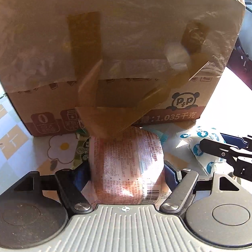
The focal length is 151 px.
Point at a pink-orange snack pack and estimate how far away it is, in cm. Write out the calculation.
Position in the image: (127, 158)
Edge pixels: (89, 167), (163, 164)
Size in the image = √((163 - 89)² + (167 - 164)²) = 74 px
Actual size ≈ 6.6 cm
Distance from the camera = focal length · actual size / size in the image = 151 · 6.6 / 74 = 13.5 cm
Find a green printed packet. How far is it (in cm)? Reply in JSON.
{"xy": [81, 152], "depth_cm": 19.8}
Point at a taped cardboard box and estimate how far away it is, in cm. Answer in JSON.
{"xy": [109, 51], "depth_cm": 12.8}
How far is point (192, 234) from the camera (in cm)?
4.2
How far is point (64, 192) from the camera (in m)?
0.071
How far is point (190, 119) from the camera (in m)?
0.242
